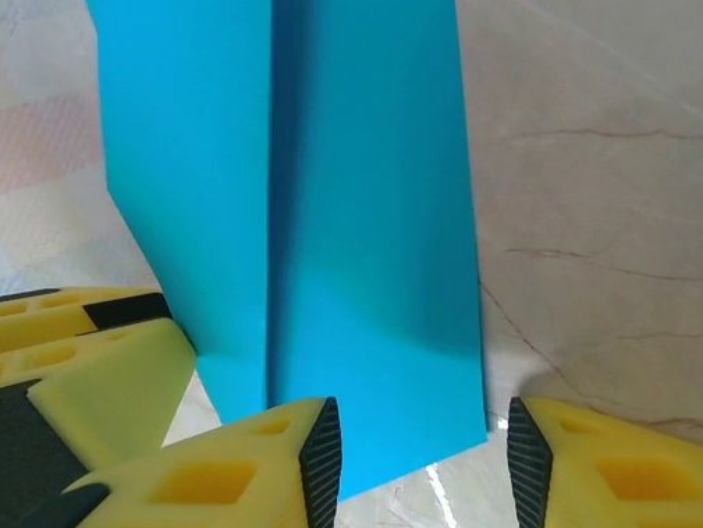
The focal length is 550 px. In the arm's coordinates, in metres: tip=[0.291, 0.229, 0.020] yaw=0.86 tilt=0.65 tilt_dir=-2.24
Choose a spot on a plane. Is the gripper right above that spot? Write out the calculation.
Plane: pixel (352, 160)
Where the gripper would land: (454, 391)
Offset right in the image ≈ -0.020 m
Offset up in the image ≈ 0.041 m
Image right, in the arm's axes = (cos(yaw), sin(yaw)) = (cos(0.86), sin(0.86)) = (0.652, 0.758)
Image up, in the arm's axes = (-sin(yaw), cos(yaw)) = (-0.758, 0.652)
Move = offset right × image right + offset up × image up = -0.020 × (0.652, 0.758) + 0.041 × (-0.758, 0.652) = (-0.044, 0.012) m
New position = tip + move = (0.291, 0.229) + (-0.044, 0.012) = (0.247, 0.241) m
Distance to move = √((-0.044)² + 0.012²) = 0.046 m
Lined up (within 0.02 m)? 0.046 ≥ 0.02, so no
